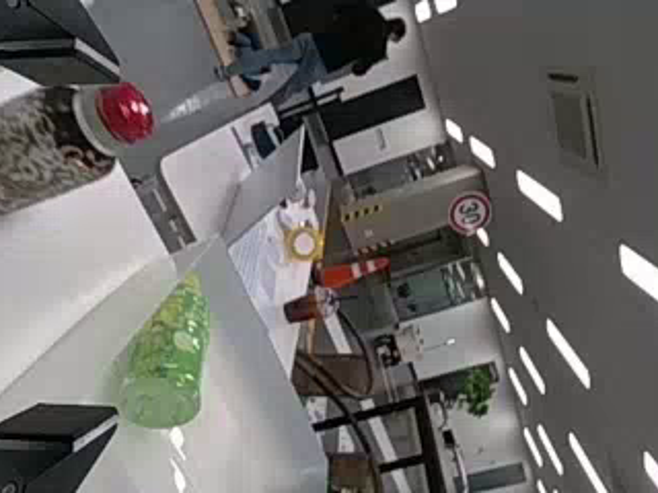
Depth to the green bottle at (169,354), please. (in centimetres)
About 37 centimeters
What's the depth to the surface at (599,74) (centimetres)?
About 315 centimeters
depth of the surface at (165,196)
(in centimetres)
About 83 centimeters
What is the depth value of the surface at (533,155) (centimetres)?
About 472 centimeters
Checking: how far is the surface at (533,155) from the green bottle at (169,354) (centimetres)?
About 504 centimeters
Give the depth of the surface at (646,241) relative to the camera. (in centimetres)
About 317 centimeters
